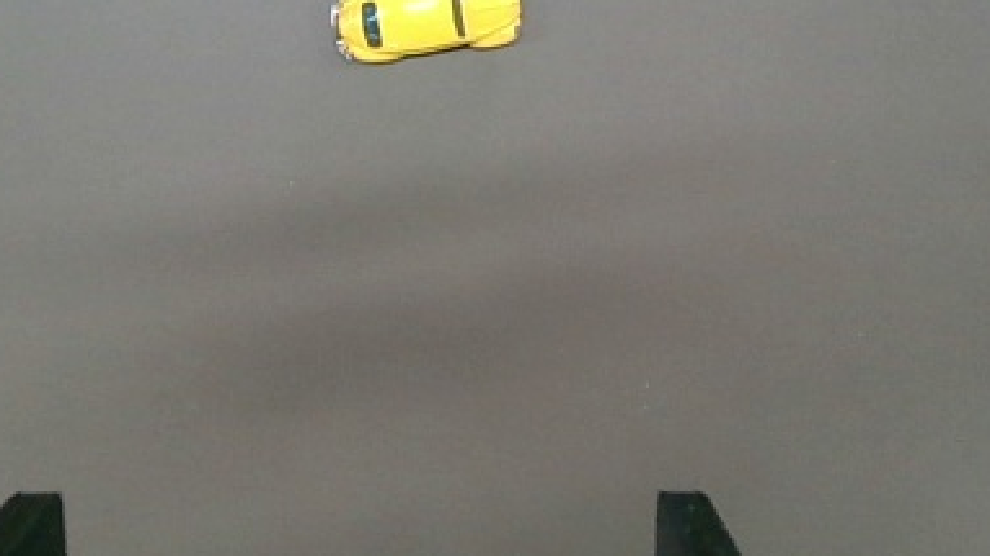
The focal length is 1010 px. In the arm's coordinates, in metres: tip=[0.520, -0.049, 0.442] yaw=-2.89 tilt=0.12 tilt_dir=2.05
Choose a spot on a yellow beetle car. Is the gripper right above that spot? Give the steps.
Yellow beetle car: pixel (427, 14)
Going straight down, the gripper lands at: (389, 84)
Gap right in the picture ~ 0.023 m
Gap up in the picture ~ 0.044 m
Picture right, in the arm's axes = (cos(yaw), sin(yaw)) = (cos(-2.89), sin(-2.89)) = (-0.969, -0.249)
Picture up, in the arm's axes = (-sin(yaw), cos(yaw)) = (0.249, -0.969)
Move = gap right * picture right + gap up * picture up = 0.023 * (-0.969, -0.249) + 0.044 * (0.249, -0.969) = (-0.011, -0.048) m
New position = tip + move = (0.520, -0.049) + (-0.011, -0.048) = (0.509, -0.097) m
Distance to move = sqrt((-0.011)**2 + (-0.048)**2) = 0.049 m
Lined up (within 0.02 m)? 0.049 >= 0.02, so no
